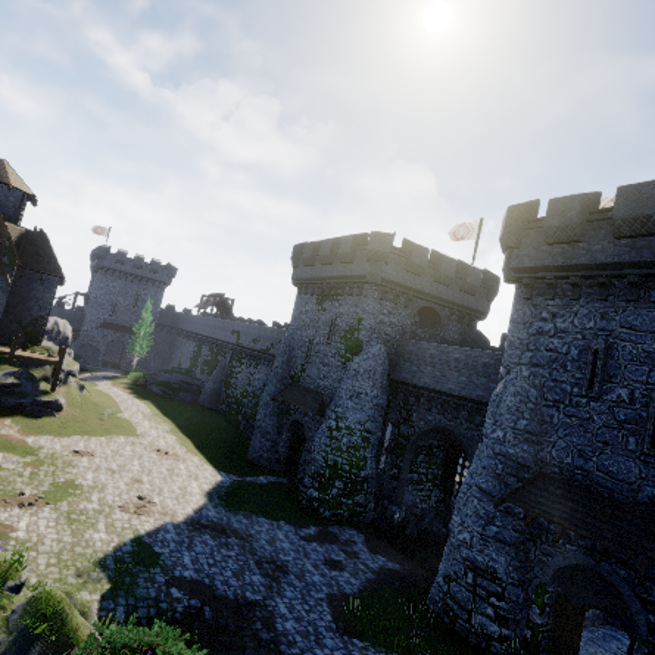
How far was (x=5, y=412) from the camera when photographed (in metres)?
28.1

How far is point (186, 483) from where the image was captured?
26189 mm

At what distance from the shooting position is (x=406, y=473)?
28.4 m

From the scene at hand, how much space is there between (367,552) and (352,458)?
524cm

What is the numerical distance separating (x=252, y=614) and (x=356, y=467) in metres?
12.6

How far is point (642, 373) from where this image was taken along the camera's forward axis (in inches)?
641

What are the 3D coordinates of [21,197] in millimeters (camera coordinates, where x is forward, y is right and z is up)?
(35416, -24362, 10305)

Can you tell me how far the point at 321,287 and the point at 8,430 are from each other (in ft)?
70.8

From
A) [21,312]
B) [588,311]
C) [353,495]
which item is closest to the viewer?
[588,311]

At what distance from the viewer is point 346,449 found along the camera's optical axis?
28.0 m

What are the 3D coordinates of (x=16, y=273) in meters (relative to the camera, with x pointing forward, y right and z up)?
(34.65, -23.96, 4.21)

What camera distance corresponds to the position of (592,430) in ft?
56.5

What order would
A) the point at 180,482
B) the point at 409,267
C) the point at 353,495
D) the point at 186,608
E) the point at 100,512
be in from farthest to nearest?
the point at 409,267 → the point at 353,495 → the point at 180,482 → the point at 100,512 → the point at 186,608

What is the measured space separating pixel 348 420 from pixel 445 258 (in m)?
12.3

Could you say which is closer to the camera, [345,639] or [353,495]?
[345,639]

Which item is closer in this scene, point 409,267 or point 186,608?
point 186,608

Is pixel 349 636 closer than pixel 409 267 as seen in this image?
Yes

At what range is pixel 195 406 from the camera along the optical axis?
51531mm

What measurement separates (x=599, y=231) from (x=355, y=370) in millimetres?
15278

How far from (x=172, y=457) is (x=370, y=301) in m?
16.1

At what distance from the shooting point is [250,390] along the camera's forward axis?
47966 mm

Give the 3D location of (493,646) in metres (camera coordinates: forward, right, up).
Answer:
(17.76, 5.81, -11.23)

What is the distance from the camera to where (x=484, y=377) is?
24696 mm
